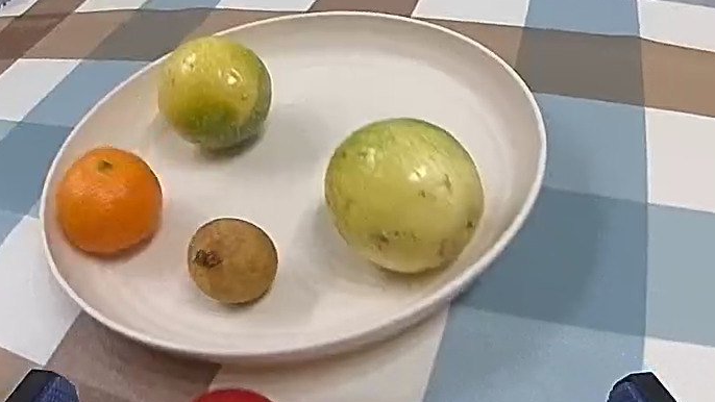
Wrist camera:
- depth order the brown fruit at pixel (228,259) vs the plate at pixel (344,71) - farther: The plate
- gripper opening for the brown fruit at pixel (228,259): 1 inch
